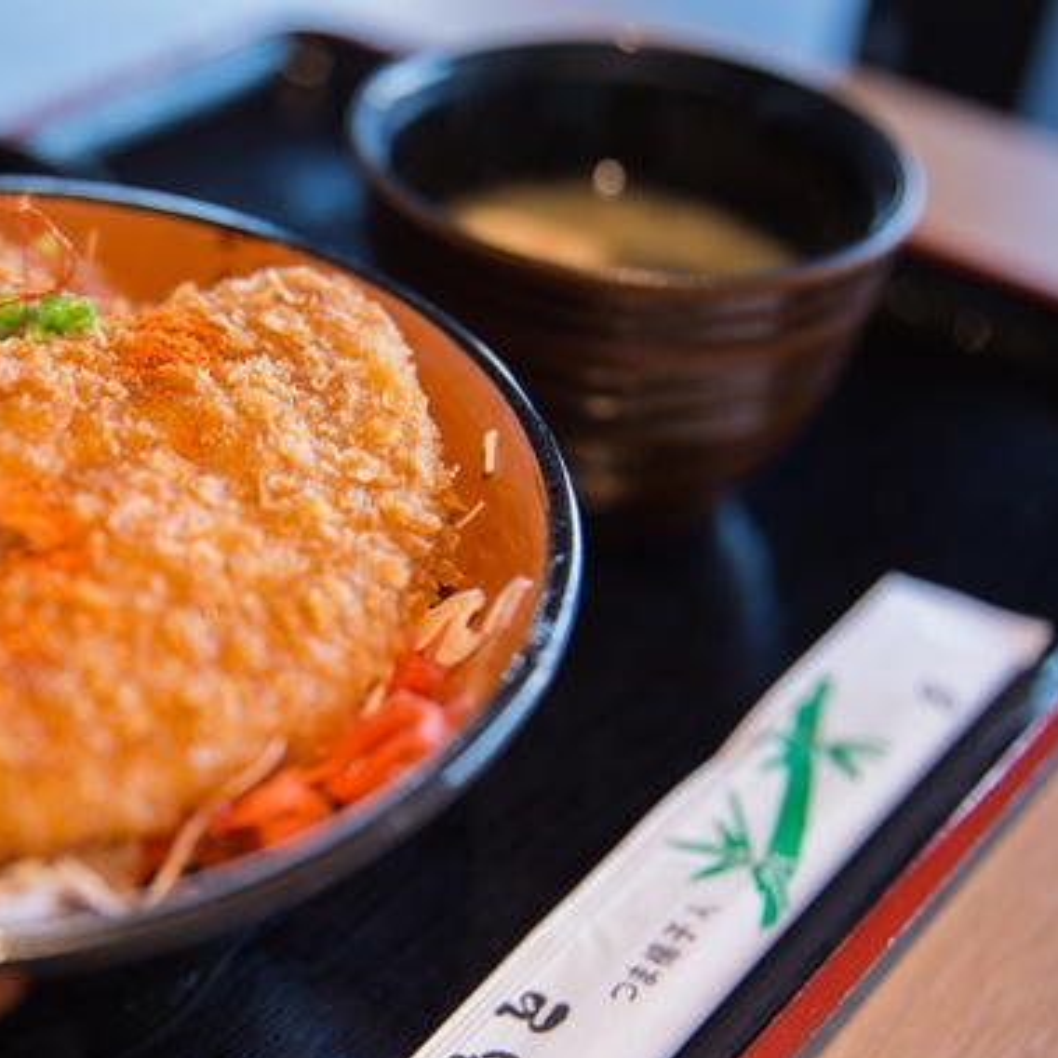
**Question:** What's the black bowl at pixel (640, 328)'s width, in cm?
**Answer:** around 11 centimeters

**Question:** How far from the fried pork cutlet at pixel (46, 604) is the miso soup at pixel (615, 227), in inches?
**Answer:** around 9 inches

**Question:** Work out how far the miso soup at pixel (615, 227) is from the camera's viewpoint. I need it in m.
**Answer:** around 0.51 meters

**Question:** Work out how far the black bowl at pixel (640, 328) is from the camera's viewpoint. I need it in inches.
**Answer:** around 16 inches

